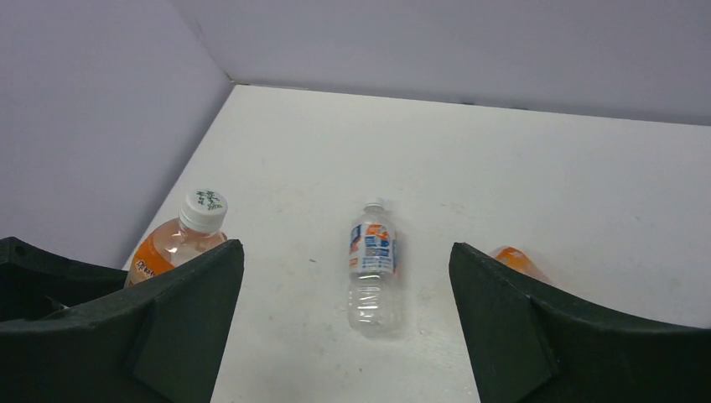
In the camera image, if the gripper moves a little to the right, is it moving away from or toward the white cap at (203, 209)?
away from
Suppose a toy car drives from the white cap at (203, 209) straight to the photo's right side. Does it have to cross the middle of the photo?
yes
